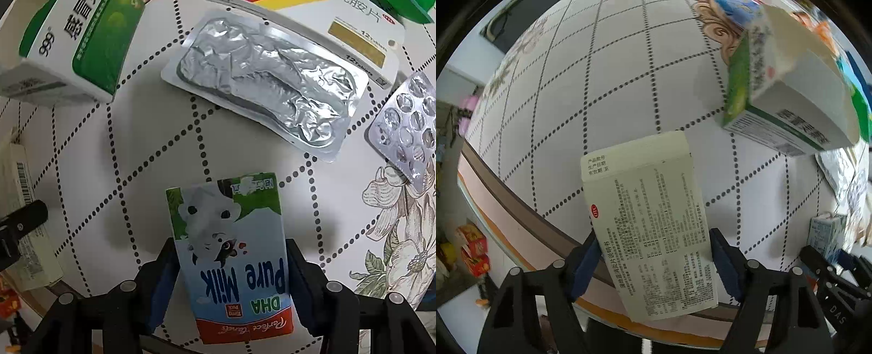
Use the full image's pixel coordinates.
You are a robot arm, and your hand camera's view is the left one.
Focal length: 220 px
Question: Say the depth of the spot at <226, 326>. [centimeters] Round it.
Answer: That's 10cm.

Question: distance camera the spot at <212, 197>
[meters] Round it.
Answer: Maybe 0.10m.

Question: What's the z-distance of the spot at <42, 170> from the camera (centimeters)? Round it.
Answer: Approximately 24cm.

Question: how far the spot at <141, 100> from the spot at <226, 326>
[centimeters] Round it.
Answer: I get 21cm.

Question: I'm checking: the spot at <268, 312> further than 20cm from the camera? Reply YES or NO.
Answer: NO

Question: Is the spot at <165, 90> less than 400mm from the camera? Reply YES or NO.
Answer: YES

